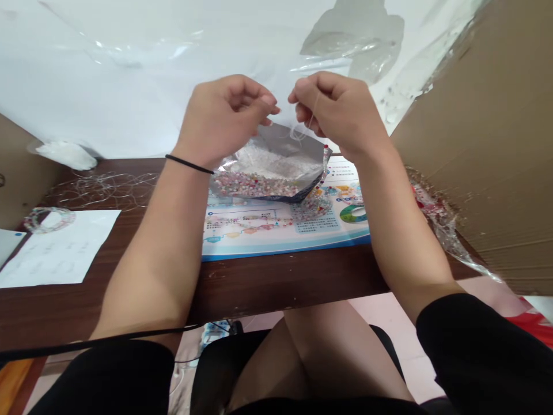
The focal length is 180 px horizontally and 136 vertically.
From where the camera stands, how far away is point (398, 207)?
185 millimetres

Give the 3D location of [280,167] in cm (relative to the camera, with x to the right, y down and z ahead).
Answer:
(1.0, -11.2, 38.4)

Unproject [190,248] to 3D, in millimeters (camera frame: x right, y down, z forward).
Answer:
(-90, 58, 202)

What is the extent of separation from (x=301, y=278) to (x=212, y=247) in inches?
5.92

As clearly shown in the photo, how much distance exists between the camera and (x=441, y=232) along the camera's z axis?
1.038 feet

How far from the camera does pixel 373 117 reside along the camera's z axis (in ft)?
0.515

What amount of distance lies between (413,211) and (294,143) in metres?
0.262

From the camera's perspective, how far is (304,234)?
31.5 cm

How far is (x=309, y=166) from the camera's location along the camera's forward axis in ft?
1.194

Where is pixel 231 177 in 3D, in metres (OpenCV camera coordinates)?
(-0.090, -0.081, 0.380)

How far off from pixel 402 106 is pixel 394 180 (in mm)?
305

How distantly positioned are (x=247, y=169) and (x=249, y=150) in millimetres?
50

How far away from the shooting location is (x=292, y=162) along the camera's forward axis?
1.216ft

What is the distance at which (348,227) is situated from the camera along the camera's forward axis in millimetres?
321

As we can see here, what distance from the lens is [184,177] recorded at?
0.167 metres

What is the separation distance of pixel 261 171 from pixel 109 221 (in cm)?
27.7

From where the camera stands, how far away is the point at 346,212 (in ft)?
1.117
